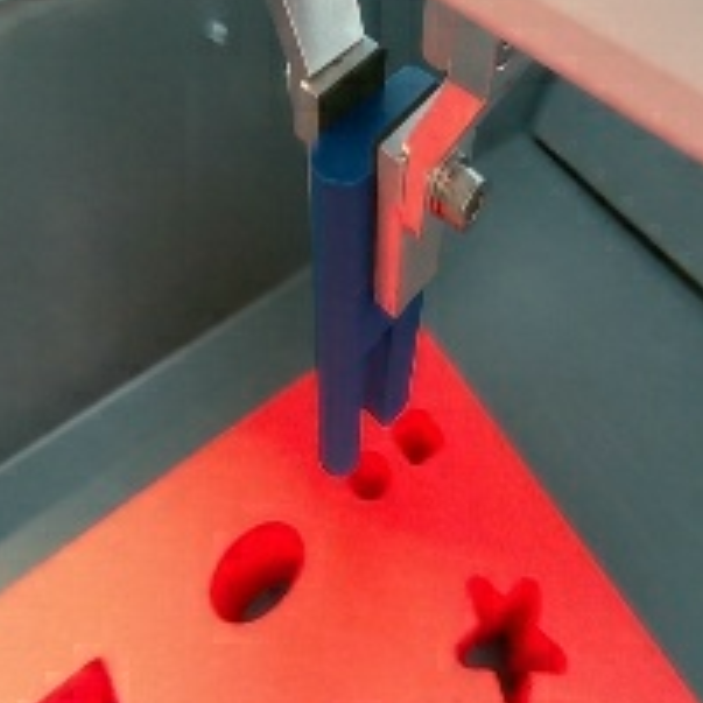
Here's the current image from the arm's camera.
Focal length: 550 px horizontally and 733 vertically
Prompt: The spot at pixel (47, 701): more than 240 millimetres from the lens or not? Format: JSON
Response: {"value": false}

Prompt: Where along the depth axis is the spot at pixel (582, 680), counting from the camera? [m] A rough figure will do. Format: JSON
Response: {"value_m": 0.19}

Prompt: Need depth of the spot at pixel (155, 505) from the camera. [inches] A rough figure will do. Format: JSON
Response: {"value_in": 9}

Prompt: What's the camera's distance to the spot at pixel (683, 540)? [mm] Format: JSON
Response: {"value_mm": 264}

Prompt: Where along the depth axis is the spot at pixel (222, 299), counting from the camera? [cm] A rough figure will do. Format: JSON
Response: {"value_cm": 32}

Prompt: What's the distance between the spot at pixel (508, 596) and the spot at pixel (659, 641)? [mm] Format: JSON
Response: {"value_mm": 91}

